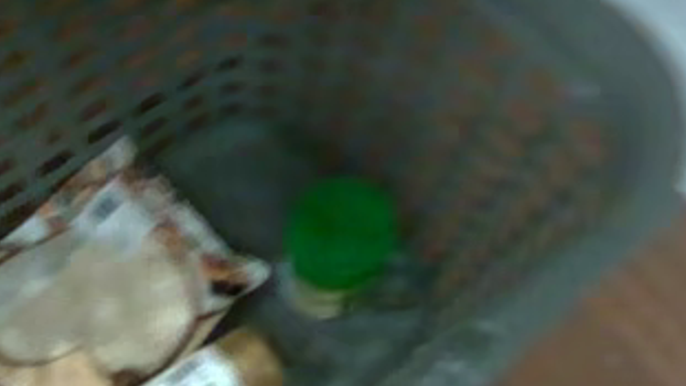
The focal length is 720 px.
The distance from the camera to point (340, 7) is 0.431 meters.
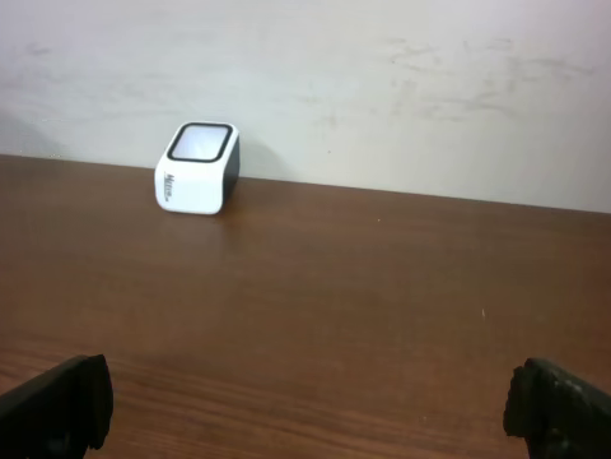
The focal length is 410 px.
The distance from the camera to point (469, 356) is 0.337 meters.
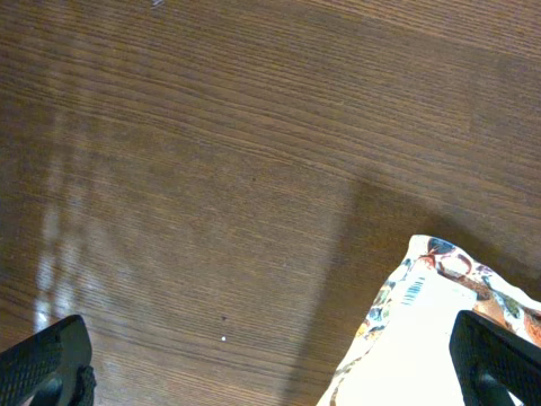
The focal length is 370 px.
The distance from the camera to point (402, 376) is 0.257 meters.
